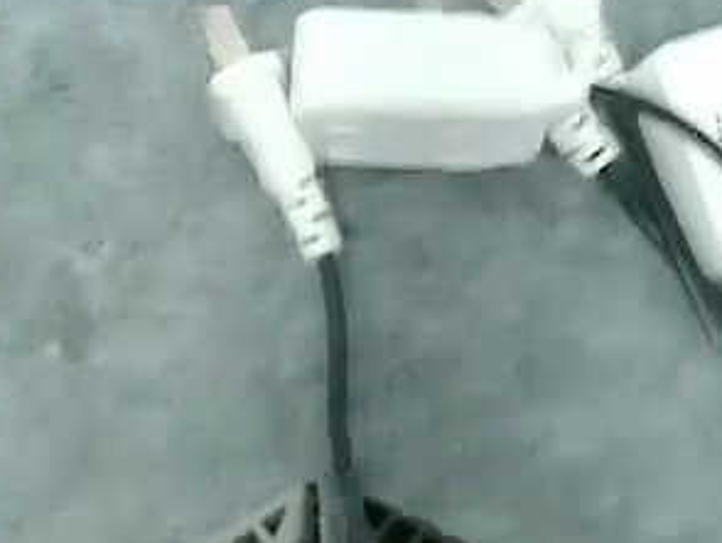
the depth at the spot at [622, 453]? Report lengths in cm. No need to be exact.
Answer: ~19 cm
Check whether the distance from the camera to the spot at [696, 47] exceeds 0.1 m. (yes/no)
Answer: yes
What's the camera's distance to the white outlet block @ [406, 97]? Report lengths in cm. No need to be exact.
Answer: ~17 cm
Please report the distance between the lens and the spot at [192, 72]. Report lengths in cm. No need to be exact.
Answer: ~18 cm
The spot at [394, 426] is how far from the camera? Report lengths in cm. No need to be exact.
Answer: ~18 cm
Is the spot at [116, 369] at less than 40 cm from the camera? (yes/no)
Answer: yes
